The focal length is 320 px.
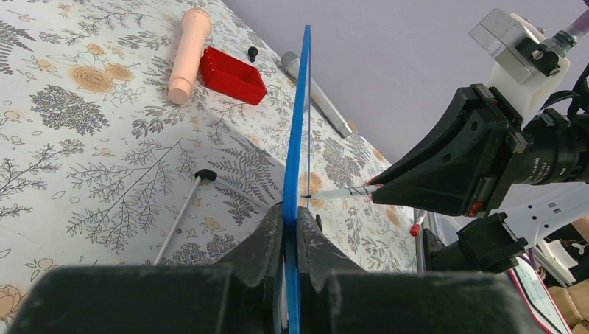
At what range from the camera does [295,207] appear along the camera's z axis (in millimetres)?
127

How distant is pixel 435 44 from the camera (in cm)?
70.5

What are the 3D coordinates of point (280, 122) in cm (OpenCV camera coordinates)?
(-2.4, -8.0, 56.5)

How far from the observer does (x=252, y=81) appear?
0.542 meters

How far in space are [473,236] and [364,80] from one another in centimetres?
43.4

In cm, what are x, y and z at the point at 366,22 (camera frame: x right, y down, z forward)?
(16.2, -32.7, 72.2)

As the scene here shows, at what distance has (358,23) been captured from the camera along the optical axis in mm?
728

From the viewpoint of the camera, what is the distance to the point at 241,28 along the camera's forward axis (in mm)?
731

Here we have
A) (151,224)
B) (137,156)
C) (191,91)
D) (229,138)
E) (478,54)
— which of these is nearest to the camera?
(151,224)

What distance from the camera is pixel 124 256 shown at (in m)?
0.246

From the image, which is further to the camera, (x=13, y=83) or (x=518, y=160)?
(x=13, y=83)

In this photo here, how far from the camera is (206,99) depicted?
1.497 ft

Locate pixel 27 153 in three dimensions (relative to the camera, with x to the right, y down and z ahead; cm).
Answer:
(-21.2, -1.1, 24.8)

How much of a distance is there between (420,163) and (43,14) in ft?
1.428

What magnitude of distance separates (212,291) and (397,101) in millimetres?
811

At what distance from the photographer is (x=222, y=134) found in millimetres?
431

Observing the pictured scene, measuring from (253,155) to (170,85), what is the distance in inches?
5.48

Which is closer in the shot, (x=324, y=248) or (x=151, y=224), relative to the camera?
(x=324, y=248)

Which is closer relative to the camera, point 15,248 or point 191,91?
point 15,248

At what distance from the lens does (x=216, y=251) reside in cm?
30.4

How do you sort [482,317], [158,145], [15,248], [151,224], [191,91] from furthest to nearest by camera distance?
[191,91] → [158,145] → [151,224] → [15,248] → [482,317]

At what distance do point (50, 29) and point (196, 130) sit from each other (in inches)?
7.39

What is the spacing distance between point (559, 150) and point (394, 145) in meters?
0.596
